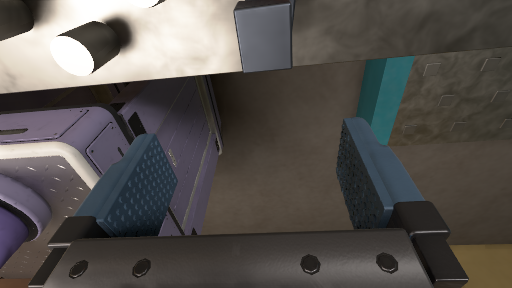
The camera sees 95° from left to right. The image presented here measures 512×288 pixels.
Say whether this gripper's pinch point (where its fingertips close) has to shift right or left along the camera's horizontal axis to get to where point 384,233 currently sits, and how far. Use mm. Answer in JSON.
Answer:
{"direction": "right", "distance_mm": 36}

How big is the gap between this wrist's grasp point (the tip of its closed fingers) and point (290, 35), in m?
0.179

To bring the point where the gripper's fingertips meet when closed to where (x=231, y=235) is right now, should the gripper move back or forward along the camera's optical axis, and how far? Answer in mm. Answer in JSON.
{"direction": "back", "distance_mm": 65}

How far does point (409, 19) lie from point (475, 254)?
2.921 m

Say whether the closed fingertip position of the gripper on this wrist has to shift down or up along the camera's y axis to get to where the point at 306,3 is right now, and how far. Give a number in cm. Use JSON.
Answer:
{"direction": "up", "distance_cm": 19.6}

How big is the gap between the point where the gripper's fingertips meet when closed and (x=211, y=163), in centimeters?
106.4

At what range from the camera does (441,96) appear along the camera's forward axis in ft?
3.747

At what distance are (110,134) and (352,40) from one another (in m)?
0.465

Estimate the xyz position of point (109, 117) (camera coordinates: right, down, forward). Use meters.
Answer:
(-0.292, -0.053, 0.474)

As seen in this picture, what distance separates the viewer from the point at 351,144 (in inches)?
4.11

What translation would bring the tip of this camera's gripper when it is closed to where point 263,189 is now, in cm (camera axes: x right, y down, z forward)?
(6.2, 35.5, 175.0)

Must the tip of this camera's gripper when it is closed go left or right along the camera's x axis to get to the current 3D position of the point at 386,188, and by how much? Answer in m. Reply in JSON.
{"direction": "right", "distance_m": 0.047}

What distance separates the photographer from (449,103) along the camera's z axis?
116.2 cm

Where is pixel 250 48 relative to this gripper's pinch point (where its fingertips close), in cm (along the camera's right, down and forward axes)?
(-0.3, -11.2, 13.5)

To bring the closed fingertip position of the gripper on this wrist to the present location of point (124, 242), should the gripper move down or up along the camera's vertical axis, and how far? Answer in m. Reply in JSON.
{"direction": "down", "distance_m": 0.023}

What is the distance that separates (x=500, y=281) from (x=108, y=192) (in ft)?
10.320

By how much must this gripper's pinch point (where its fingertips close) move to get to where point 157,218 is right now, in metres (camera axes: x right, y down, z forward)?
(-0.047, 0.033, -0.011)

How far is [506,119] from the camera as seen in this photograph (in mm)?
1210

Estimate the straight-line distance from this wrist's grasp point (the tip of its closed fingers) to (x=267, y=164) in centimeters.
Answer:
158.2

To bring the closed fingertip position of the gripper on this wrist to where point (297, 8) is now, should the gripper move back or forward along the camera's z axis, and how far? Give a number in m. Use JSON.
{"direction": "forward", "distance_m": 0.196}
